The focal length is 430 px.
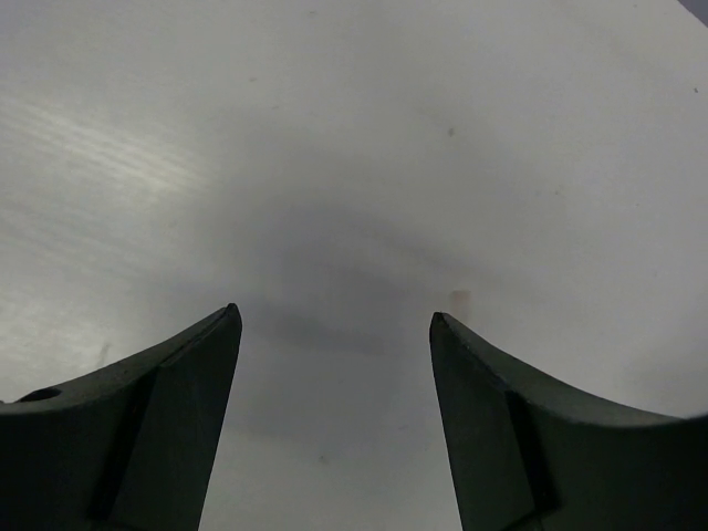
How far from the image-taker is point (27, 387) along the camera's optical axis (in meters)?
0.190

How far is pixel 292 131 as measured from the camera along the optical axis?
21.0 centimetres

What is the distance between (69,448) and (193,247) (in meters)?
0.151

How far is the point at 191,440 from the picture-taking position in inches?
4.23

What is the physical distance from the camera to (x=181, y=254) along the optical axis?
203 mm

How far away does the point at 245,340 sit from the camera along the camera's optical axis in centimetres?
21.7

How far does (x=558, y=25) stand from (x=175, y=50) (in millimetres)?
210

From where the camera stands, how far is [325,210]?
0.221m

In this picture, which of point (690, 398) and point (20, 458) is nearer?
point (20, 458)

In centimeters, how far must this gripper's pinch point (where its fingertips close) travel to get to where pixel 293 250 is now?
7.8

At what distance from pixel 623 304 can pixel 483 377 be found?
0.834 ft

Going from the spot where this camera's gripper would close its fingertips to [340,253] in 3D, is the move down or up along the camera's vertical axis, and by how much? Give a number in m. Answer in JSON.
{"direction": "up", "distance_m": 0.025}

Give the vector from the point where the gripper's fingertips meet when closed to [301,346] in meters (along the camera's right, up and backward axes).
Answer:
(-0.021, -0.023, -0.078)

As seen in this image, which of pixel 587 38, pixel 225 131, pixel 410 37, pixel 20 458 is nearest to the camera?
pixel 20 458

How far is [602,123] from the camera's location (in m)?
0.267

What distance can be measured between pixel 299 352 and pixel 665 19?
306mm

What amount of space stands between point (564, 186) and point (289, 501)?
24.5 cm

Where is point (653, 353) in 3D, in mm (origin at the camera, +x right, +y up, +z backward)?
(216, -61, -308)

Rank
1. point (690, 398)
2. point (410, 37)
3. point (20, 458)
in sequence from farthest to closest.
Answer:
1. point (690, 398)
2. point (410, 37)
3. point (20, 458)

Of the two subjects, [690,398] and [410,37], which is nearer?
[410,37]

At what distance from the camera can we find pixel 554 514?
0.212 ft

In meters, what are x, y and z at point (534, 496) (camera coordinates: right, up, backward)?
(0.028, -0.035, -0.066)

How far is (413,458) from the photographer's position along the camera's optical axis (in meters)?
0.258

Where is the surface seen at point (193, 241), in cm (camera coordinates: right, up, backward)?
(-7.5, 1.3, -20.3)

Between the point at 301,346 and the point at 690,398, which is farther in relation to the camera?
the point at 690,398

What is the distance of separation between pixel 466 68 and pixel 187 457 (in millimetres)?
226

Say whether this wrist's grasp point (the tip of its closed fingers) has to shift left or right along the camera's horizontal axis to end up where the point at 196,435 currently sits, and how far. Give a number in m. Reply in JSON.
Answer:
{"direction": "left", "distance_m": 0.034}
